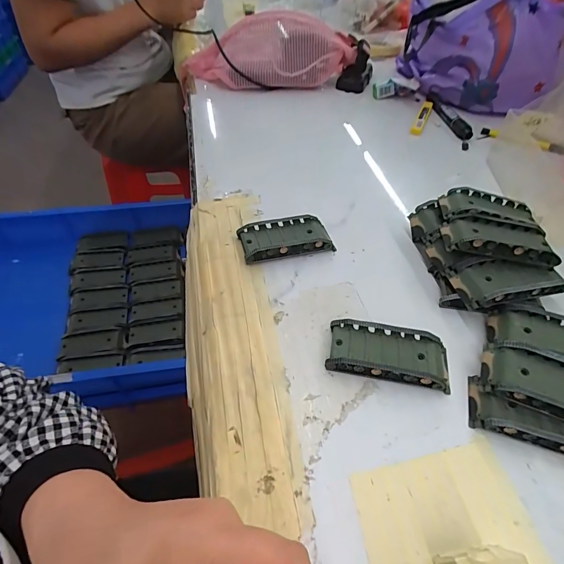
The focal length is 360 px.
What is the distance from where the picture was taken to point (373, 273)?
37.2cm

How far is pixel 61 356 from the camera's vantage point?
0.542 m

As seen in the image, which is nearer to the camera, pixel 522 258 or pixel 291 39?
pixel 522 258

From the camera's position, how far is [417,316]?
0.335 meters

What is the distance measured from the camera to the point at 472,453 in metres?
0.256

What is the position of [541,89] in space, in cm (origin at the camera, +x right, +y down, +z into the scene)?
(41.0, -30.3, 56.7)

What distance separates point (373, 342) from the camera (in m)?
0.301

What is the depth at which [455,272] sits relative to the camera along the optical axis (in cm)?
33.7

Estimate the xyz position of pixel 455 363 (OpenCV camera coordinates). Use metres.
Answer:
(0.146, 0.069, 0.301)

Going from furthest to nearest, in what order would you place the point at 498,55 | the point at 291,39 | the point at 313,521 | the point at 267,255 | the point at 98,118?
the point at 98,118 > the point at 291,39 > the point at 498,55 > the point at 267,255 > the point at 313,521

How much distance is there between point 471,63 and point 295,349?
564 mm

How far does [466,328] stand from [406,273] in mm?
79

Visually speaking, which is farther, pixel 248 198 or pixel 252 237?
pixel 248 198

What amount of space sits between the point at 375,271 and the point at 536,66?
1.498 ft

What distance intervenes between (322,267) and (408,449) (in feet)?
0.606

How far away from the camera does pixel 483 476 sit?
247 mm

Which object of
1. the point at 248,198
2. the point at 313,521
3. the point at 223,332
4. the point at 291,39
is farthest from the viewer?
the point at 291,39

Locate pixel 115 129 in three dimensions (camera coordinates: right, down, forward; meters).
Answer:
(-0.422, -0.389, 0.914)

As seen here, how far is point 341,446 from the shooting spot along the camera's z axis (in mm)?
256

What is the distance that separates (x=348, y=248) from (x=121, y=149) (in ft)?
2.766

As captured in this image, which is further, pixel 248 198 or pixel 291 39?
pixel 291 39

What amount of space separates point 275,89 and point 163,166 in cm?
55.6

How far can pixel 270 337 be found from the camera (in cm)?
31.2
